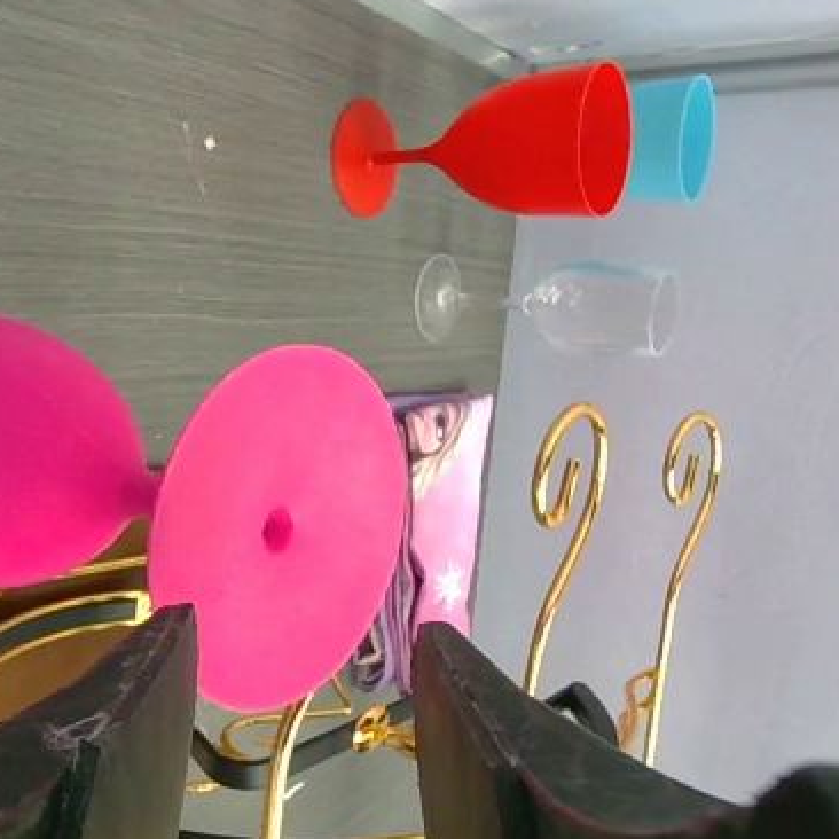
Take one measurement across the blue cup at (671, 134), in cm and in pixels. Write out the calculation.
True size ≈ 7.9 cm
Edges: (668, 201), (674, 80)
Apparent size = √((674 − 668)² + (201 − 80)²) = 121 px
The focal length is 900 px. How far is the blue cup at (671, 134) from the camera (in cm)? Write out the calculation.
Distance from the camera = focal length × true size / apparent size = 900 × 7.9 / 121 = 58.8 cm
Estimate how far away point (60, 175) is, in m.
0.42
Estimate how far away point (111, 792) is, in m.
0.09
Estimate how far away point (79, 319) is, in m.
0.45
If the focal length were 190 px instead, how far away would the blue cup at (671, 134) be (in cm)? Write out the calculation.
Distance from the camera = focal length × true size / apparent size = 190 × 7.9 / 121 = 12.4 cm
